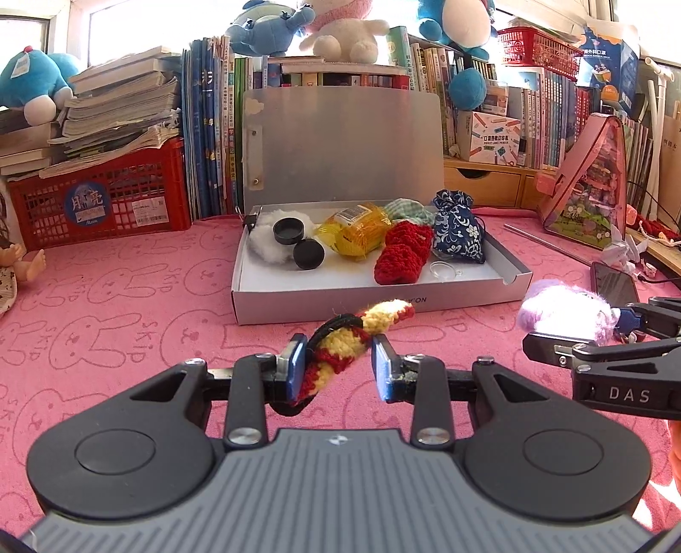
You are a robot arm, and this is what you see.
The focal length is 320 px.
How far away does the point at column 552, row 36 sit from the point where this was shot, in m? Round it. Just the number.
0.44
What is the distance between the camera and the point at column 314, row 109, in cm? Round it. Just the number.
44
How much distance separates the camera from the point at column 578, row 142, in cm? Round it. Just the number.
44
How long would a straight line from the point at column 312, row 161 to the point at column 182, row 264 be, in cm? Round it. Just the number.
24
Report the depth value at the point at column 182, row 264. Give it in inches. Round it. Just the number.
14
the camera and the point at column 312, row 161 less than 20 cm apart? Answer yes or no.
no
